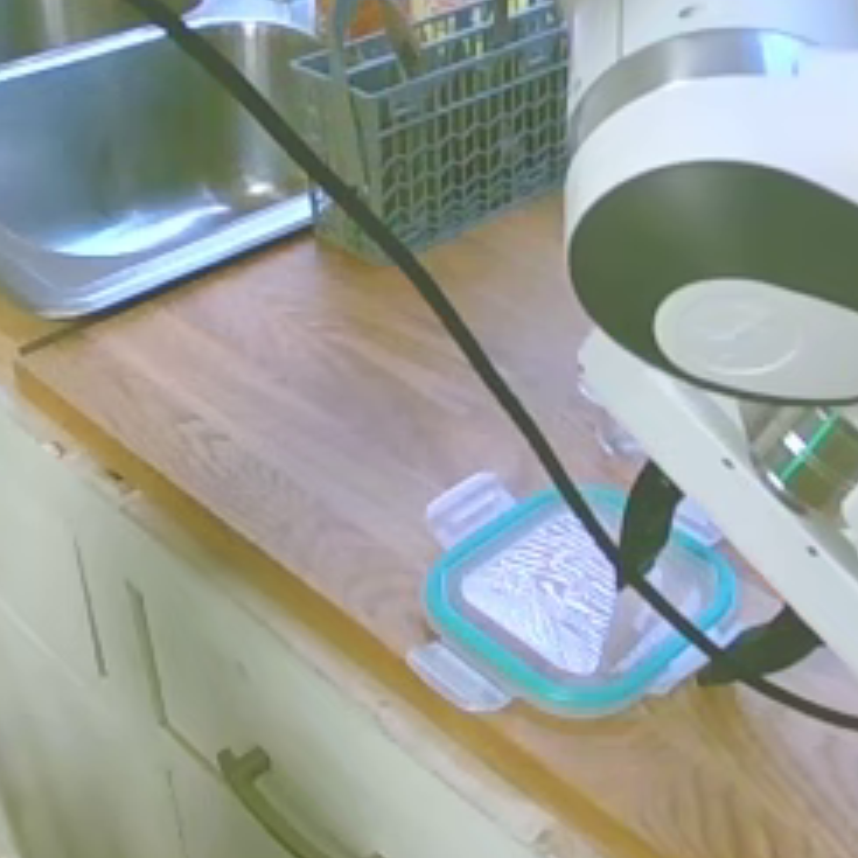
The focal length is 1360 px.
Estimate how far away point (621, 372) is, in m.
0.538
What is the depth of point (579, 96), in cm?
39.4
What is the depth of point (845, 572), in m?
0.491
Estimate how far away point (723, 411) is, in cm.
50.8
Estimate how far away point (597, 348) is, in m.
0.542
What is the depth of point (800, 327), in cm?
35.9
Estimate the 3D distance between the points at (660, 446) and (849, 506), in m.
0.108
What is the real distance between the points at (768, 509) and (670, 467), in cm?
4.8
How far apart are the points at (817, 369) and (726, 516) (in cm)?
17.0
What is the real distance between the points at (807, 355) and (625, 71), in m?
0.092
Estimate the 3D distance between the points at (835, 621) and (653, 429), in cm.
9.9
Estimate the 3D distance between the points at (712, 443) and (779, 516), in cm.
3.6
